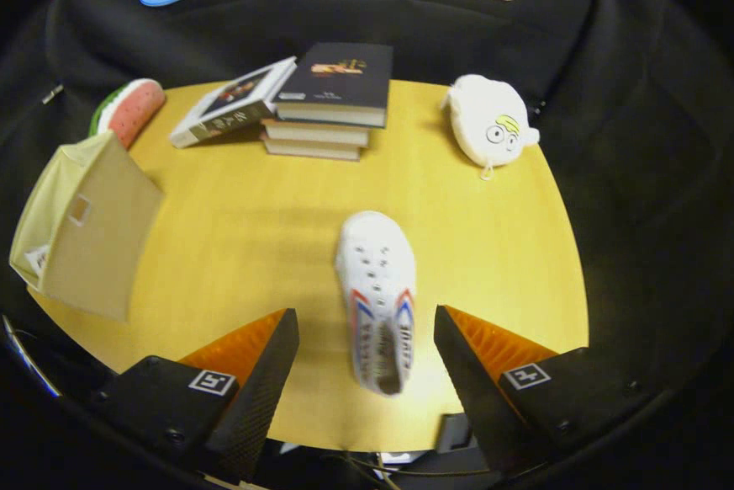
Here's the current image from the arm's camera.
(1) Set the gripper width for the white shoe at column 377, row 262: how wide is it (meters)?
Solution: 0.071 m
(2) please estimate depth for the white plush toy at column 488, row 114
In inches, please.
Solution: 15.5 in
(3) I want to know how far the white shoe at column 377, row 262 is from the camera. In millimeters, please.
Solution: 297 mm
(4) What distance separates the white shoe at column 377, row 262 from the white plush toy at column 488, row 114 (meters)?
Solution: 0.317 m
